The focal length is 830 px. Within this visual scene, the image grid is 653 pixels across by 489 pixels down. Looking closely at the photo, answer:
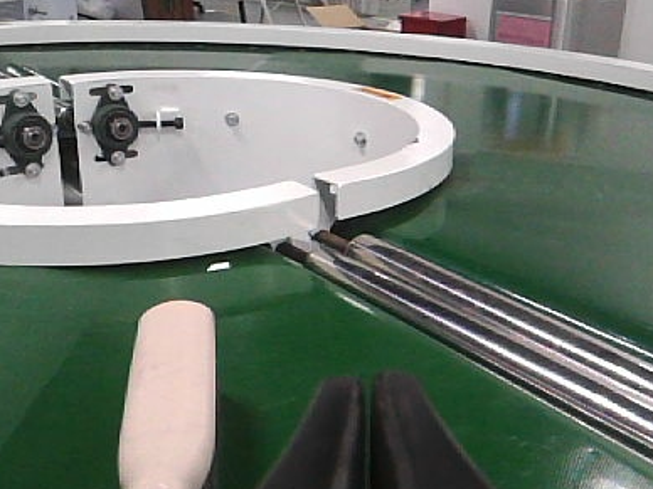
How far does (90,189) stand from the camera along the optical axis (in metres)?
1.11

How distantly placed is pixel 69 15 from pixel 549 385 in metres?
1.81

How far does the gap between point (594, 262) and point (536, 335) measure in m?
0.15

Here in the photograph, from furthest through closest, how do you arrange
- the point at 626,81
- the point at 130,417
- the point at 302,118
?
the point at 626,81, the point at 302,118, the point at 130,417

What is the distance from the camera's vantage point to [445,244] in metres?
0.69

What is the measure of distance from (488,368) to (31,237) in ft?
1.08

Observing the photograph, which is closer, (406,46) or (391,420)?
(391,420)

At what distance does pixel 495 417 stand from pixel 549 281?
0.20 metres

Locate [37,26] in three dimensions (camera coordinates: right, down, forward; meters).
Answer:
(-0.522, -0.398, 1.532)

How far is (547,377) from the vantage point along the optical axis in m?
0.48

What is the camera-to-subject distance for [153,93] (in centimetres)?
111.8

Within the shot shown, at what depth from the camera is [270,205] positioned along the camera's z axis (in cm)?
64.0

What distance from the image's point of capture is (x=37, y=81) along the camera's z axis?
103.6 cm

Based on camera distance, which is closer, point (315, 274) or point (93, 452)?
point (93, 452)

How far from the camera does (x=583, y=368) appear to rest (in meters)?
0.49

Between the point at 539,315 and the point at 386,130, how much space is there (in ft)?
1.58

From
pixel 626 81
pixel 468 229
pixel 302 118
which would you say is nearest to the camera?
pixel 468 229

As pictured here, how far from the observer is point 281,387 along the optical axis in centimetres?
46.9

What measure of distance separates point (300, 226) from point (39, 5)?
1.51m

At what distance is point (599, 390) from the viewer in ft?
1.53

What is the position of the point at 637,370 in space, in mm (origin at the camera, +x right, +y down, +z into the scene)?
(184, 75, 490)

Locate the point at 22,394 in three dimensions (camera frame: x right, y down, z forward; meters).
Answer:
(-0.163, 0.081, 0.459)
